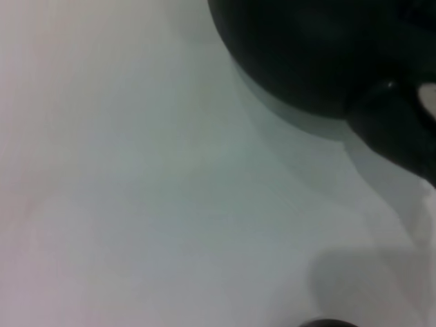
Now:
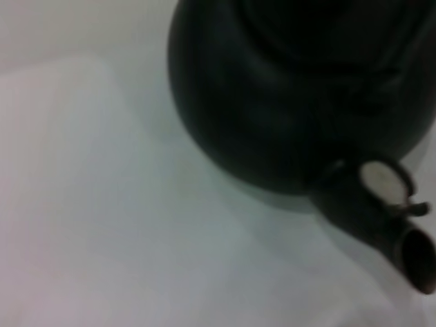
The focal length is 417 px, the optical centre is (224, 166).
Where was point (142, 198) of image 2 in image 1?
[158, 110]
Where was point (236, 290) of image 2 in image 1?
[247, 213]
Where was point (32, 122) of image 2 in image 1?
[44, 14]
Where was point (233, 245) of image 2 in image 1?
[248, 168]
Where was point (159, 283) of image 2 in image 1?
[171, 198]
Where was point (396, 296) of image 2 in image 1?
[408, 235]
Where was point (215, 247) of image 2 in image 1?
[230, 168]
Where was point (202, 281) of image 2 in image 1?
[214, 200]
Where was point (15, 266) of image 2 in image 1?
[23, 165]
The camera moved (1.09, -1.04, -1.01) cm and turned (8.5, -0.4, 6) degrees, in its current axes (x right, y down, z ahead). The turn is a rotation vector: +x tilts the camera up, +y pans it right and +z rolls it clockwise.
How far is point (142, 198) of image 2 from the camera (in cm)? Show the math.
Same point in image 1: (158, 110)
Lens distortion: small
With the camera's turn undone = (158, 110) rotated by (-8.5, 0.4, -6) degrees = (159, 179)
Disparity in y = 179 - 198 = -19 px
Pixels from centre = 179 - 166 = 13 px
Depth = (focal length * move down - pixels from centre * move ahead) / disparity = (417 * (-1.04) - 13 * (-1.01)) / (-19) = (-433.68 - (-13.13)) / (-19) = -420.55 / (-19) = 22.1 cm
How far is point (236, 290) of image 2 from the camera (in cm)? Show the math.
Same point in image 1: (247, 213)
Lens distortion: small
With the camera's turn undone = (247, 213) rotated by (-8.5, 0.4, -6) degrees = (259, 274)
Disparity in x = 259 - 236 = 23 px
Pixels from centre = 259 - 224 = 35 px
Depth = (focal length * move right - pixels from centre * move ahead) / disparity = (417 * 1.09 - 35 * (-1.01)) / 23 = (454.53 - (-35.35)) / 23 = 489.88 / 23 = 21.3 cm
